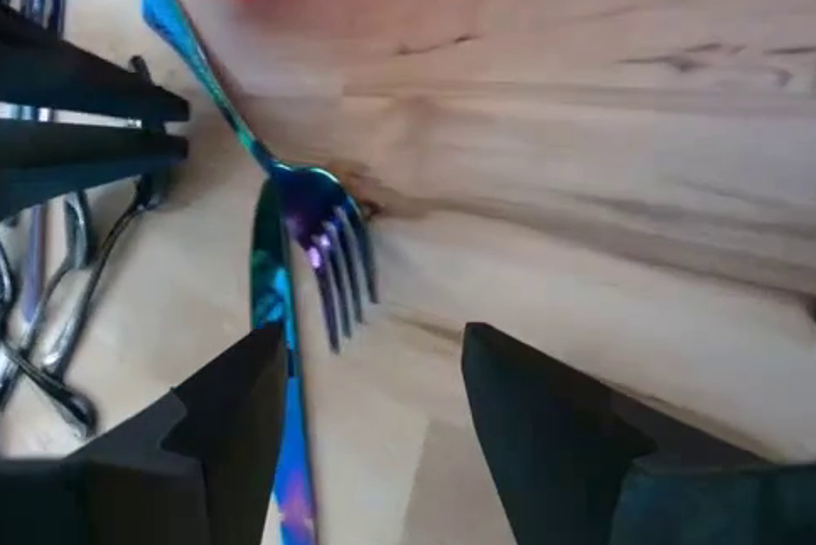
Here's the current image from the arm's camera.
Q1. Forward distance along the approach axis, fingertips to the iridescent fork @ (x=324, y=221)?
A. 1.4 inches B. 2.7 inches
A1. B

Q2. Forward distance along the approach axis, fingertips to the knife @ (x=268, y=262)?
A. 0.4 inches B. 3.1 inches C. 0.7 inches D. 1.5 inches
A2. B

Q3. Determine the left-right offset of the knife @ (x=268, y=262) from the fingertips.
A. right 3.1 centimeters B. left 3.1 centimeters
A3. B

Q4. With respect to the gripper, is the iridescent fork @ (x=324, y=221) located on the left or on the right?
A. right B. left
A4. B

